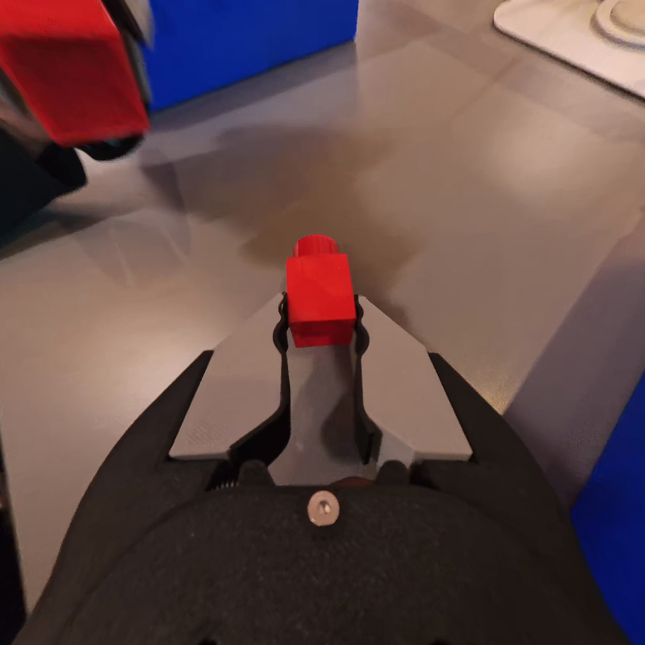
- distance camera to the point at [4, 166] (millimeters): 190
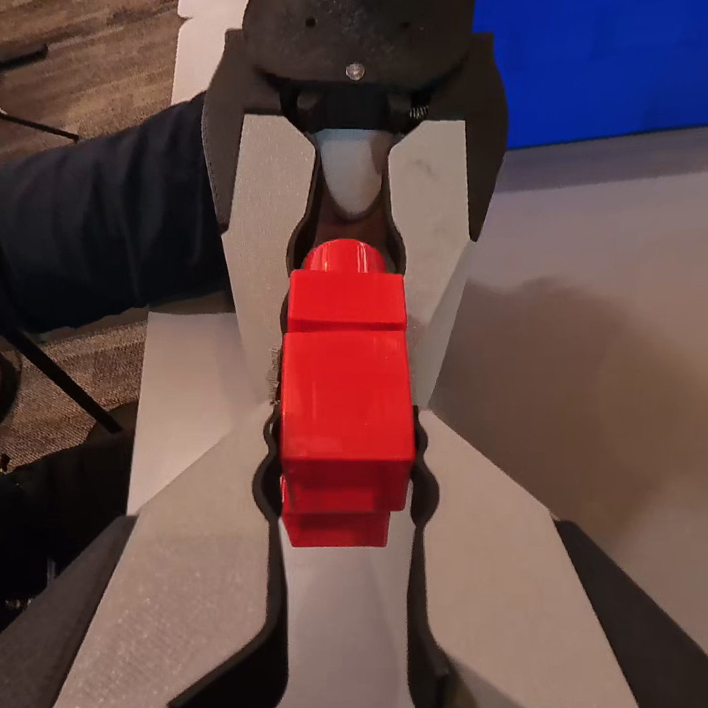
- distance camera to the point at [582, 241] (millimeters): 328
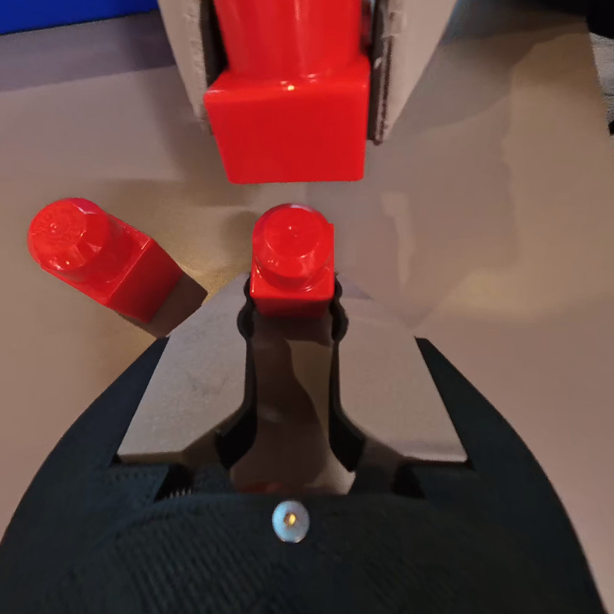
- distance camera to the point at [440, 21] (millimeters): 59
